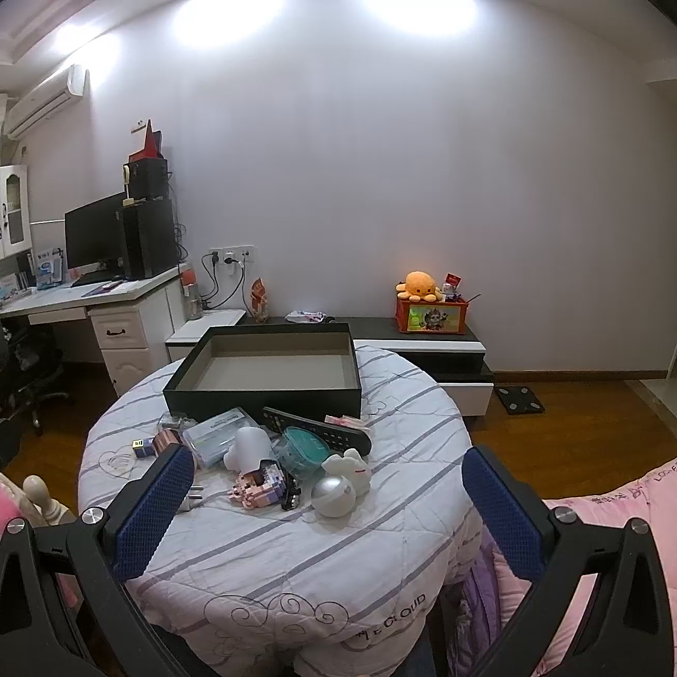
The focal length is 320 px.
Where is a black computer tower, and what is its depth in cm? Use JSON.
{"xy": [148, 224], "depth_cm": 123.6}
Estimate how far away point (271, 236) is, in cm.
152.5
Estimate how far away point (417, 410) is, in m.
0.452
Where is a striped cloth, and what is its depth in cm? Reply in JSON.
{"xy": [266, 588], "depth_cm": 22.3}
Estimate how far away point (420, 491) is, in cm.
32.0
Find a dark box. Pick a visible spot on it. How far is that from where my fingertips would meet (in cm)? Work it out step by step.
Where the fingertips would meet: pixel (328, 446), depth ≈ 12.9 cm
Dark box: pixel (301, 370), depth ≈ 56.9 cm
Forward = object depth - fingertip depth = 56.9 - 12.9 = 44.0 cm
Right of the fingertips ≈ -4.4 cm
Down from the fingertips ≈ -1.4 cm
Straight-line distance = sqrt(forward^2 + right^2 + down^2) = sqrt(44.0^2 + (-4.4)^2 + (-1.4)^2) = 44.2 cm
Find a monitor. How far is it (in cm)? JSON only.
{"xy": [92, 229], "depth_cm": 135.4}
